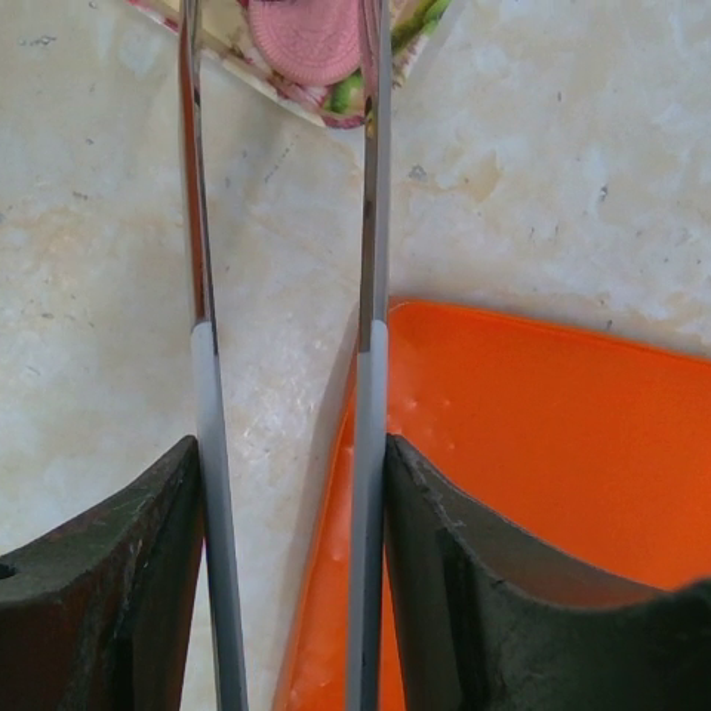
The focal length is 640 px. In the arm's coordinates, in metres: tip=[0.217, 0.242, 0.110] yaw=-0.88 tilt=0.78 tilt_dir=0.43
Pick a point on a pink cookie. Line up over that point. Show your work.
Pink cookie: pixel (305, 30)
Going straight down, the gripper lands at: (235, 383)
Error right in the image ≈ 0.022 m
Error up in the image ≈ 0.124 m
Image right, in the arm's axes = (cos(yaw), sin(yaw)) = (cos(-0.88), sin(-0.88)) = (0.637, -0.771)
Image up, in the arm's axes = (-sin(yaw), cos(yaw)) = (0.771, 0.637)
Move = error right · image right + error up · image up = 0.022 · (0.637, -0.771) + 0.124 · (0.771, 0.637) = (0.110, 0.062) m
New position = tip + move = (0.217, 0.242) + (0.110, 0.062) = (0.327, 0.304) m
Distance to move = √(0.110² + 0.062²) = 0.126 m
Lined up already (within 0.02 m)? 0.126 ≥ 0.02, so no
